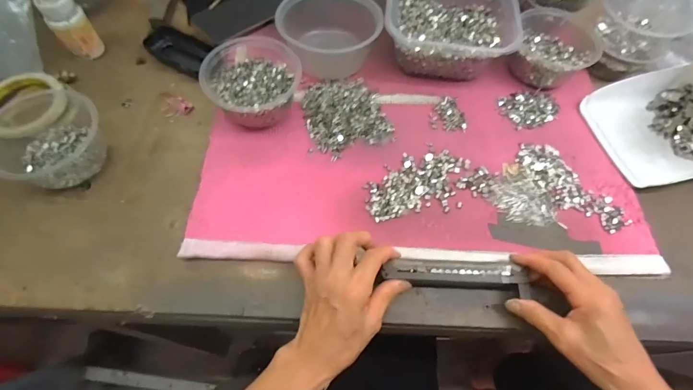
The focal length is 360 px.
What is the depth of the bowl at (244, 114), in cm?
45.9
